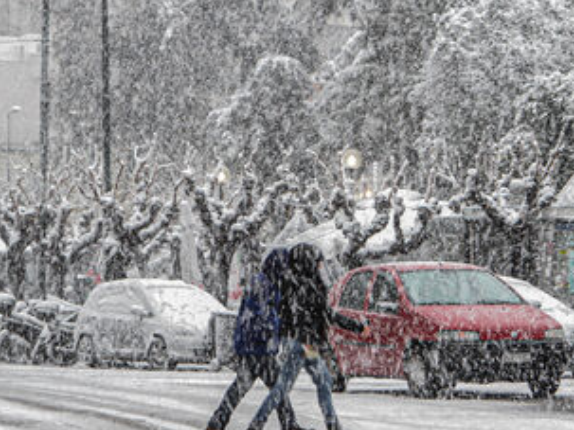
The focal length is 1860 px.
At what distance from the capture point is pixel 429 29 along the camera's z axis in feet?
166

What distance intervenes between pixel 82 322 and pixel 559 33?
56.3 ft

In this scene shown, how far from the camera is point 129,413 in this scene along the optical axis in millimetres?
19255

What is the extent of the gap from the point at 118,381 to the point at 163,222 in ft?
52.1

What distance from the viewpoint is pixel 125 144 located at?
68955mm

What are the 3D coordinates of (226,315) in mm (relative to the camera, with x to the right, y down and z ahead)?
(-971, 1611, 29955)

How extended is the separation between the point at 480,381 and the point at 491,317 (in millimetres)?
799

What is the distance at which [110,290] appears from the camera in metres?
33.1

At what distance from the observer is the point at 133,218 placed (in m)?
40.5

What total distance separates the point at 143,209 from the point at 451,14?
993cm

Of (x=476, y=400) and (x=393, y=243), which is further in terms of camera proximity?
(x=393, y=243)

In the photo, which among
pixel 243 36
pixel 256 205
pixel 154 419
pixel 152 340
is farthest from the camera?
pixel 243 36

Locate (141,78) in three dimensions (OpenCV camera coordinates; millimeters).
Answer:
(-5337, -4997, 68486)

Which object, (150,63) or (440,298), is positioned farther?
(150,63)

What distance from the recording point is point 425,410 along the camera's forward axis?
18.2m

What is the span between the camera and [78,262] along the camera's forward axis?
44915 mm

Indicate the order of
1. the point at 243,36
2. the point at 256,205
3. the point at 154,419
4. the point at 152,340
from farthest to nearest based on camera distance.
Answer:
the point at 243,36 → the point at 256,205 → the point at 152,340 → the point at 154,419

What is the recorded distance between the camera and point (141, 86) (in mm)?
68424

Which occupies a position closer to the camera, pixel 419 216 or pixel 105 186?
pixel 419 216

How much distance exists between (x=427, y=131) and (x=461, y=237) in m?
11.4

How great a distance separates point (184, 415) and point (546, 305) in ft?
29.2

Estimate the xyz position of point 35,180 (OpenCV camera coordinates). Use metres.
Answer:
(-9.69, -1.31, 72.17)

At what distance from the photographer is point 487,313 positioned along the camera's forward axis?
20.6 m
